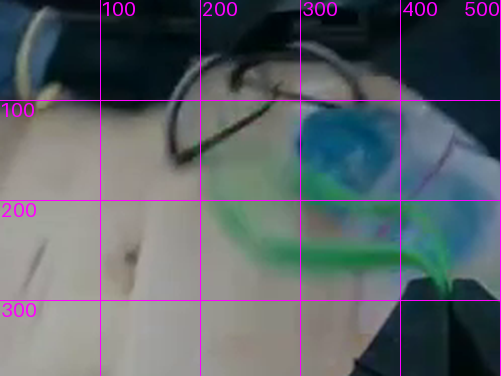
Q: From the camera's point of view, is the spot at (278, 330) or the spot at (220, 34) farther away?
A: The spot at (278, 330)
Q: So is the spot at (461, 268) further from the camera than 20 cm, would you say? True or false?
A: True
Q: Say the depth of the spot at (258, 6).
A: 15.6 cm
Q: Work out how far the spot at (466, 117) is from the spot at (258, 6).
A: 8.2 cm
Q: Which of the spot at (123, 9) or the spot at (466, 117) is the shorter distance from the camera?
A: The spot at (466, 117)
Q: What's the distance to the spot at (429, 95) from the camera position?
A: 20.4 cm
